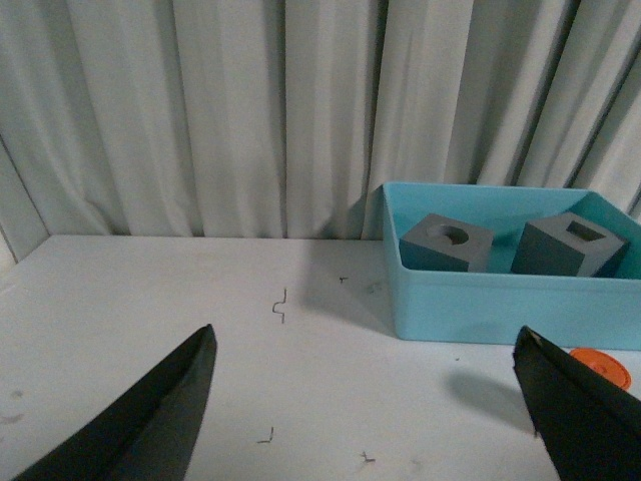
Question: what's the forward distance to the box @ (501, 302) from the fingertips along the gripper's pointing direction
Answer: 0.257 meters.

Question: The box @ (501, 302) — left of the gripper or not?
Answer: No.

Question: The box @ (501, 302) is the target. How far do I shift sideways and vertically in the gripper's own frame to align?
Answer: Right: 0.183 meters / down: 0.192 meters.

